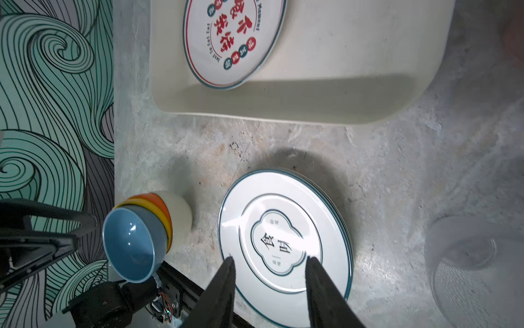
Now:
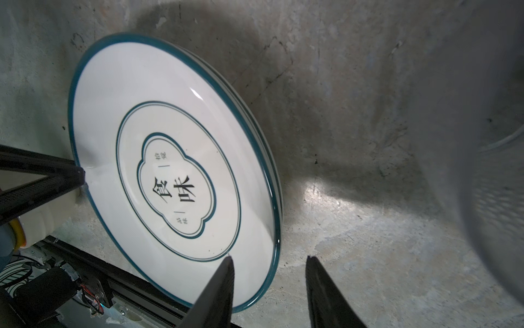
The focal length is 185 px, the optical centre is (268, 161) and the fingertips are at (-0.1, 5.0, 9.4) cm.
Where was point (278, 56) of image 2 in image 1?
[357, 191]
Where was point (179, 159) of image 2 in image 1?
[287, 227]
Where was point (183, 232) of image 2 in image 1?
[274, 270]
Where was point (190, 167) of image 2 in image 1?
[293, 233]
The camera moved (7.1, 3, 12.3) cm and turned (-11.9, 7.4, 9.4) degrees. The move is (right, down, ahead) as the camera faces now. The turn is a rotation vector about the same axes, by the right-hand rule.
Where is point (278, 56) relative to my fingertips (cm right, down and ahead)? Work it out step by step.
Match in image 1: (357, 191)
Lens distortion: small, but non-square pixels can throw off triangulation
Depth by eye ≈ 11.0 cm
Right of the camera ≈ 0.6 cm
Down from the camera ≈ -5.8 cm
From the fingertips = (right, down, depth) - fingertips = (0.6, -5.8, 11.0) - (-0.1, 5.0, 9.4) = (0.7, -10.8, 1.6) cm
Between the fingers? no
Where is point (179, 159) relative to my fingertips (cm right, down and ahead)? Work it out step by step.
Match in image 1: (287, 227)
Lens distortion: small
Without the rotation = (287, 227) rotated by (11.9, -7.4, -9.4) degrees = (270, 184)
Parallax in x = 270 - 179 = 91 px
Pixels from centre = 270 - 268 = 2 px
Depth = (focal length * move right - pixels from centre * move ahead) / parallax = (185 * 7.1 - 2 * 12.3) / 91 = (1313.5 - 24.6) / 91 = 1288.9 / 91 = 14.2 cm
Right of the camera = (x - centre x) * depth / focal length = (179 - 268) * 14.2 / 185 = -6.8 cm
Down from the camera = (y - centre y) * depth / focal length = (159 - 161) * 14.2 / 185 = -0.2 cm
From the fingertips = (right, down, depth) - fingertips = (-6.8, -0.2, 14.2) - (-0.1, 5.0, 9.4) = (-6.7, -5.2, 4.8) cm
Between the fingers? no
